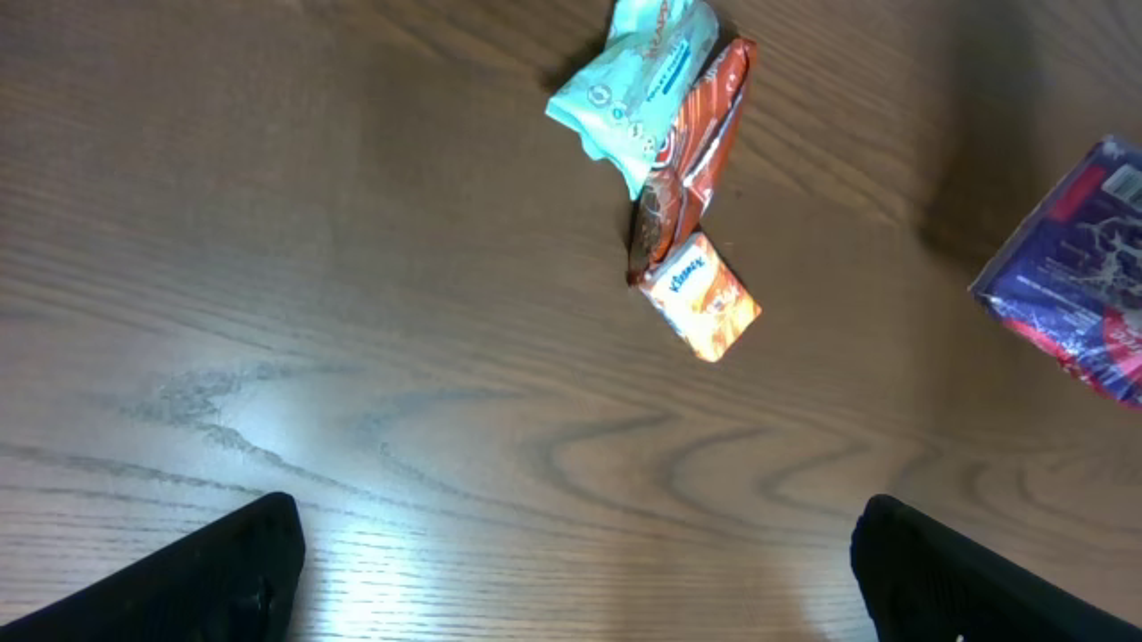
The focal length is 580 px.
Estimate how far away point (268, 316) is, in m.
0.315
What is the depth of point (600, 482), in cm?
40.2
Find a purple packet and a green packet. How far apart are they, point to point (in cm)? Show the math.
Purple packet: at (1057, 284), depth ≈ 36.2 cm
Green packet: at (616, 104), depth ≈ 33.1 cm
Offset in the image plane ≈ 29.8 cm
Depth offset = 36.2 - 33.1 = 3.1 cm
Distance = √(offset in the image plane² + depth offset²) = √(29.8² + 3.1²) = 30.0 cm
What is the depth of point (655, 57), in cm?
33.2
